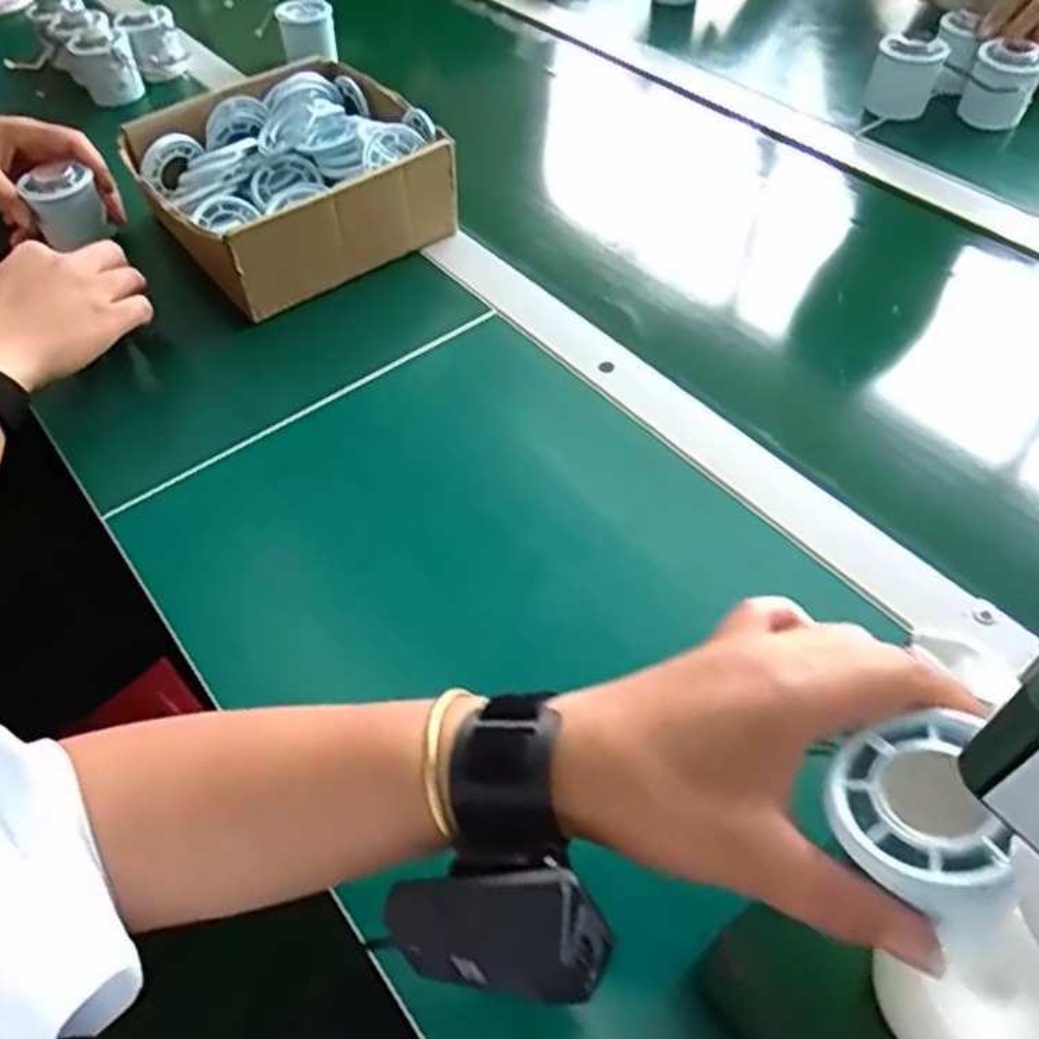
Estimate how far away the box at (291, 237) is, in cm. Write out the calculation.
Endpoints: (187, 253), (449, 135)
True size ≈ 21.6 cm
Apparent size = √((449 − 187)² + (253 − 135)²) = 287 px
Focal length ≈ 830 px
Distance = focal length × true size / apparent size = 830 × 21.6 / 287 = 62.5 cm
